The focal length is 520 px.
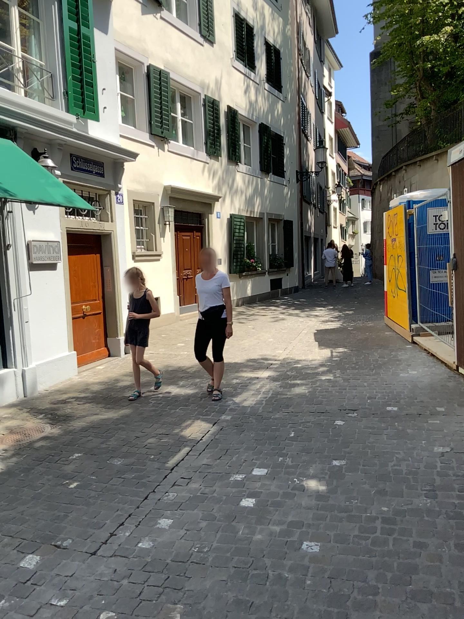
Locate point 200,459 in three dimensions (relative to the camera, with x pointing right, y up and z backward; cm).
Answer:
(-25, -116, -395)

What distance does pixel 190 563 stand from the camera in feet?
8.66

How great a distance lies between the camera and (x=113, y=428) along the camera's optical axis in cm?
468

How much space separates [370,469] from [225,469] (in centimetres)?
102

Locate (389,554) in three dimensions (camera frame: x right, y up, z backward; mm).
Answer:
(783, -1234, -2584)

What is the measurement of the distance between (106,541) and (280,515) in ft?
3.30

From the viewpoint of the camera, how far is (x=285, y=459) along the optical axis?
385 cm

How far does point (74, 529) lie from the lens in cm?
302

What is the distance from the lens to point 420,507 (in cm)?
299

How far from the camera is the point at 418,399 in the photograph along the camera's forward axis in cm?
498

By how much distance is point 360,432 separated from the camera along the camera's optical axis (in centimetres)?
426

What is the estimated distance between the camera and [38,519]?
10.3 ft

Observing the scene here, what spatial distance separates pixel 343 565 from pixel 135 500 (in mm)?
1435

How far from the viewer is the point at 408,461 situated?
11.9 feet

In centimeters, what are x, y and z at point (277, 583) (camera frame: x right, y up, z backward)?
(21, -130, -244)
